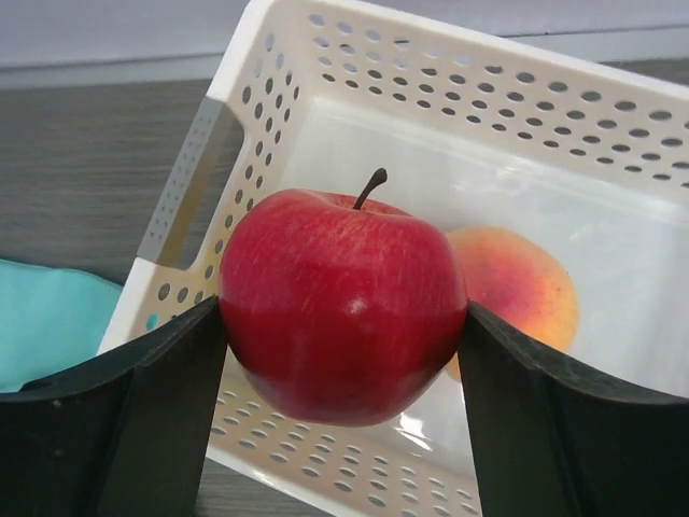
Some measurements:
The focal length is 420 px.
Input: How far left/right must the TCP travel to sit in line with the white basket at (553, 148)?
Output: Right by 11.7 centimeters
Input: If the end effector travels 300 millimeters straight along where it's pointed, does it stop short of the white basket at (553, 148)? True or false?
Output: False
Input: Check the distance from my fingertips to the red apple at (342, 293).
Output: Approx. 4.3 centimeters
